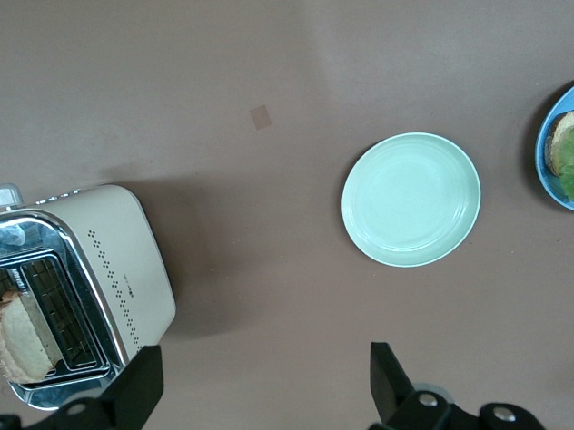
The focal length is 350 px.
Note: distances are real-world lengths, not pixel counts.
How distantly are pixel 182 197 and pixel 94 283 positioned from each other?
19.1cm

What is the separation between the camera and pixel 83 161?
53.3 cm

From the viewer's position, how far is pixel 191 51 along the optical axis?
0.487m

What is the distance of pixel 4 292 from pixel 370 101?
50.8cm

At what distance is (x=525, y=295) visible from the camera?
55.9 centimetres

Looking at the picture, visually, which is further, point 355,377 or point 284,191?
point 355,377

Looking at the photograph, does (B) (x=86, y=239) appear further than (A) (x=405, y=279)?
No

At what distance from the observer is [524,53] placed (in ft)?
1.541

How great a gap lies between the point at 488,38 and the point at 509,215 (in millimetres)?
254

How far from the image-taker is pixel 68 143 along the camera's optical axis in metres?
0.528

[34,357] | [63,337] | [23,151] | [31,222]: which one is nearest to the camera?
[31,222]

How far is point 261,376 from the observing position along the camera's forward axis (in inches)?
24.48

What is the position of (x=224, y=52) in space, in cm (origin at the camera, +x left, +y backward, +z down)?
(8.6, -48.6, -22.5)

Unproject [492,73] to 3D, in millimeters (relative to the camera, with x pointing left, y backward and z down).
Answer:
(-282, -478, -195)

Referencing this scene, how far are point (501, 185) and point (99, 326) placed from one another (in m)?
0.571

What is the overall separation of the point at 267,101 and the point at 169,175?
184mm

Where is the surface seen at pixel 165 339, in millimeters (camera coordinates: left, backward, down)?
(211, -610, 217)

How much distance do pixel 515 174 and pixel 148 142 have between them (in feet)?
1.782

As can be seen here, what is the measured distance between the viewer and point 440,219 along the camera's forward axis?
1.724 ft

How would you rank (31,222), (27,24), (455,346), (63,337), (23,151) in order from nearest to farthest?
1. (31,222)
2. (63,337)
3. (27,24)
4. (23,151)
5. (455,346)

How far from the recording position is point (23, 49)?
49.7 cm

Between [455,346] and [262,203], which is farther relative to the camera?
[455,346]

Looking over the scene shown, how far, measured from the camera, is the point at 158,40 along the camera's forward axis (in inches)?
19.12
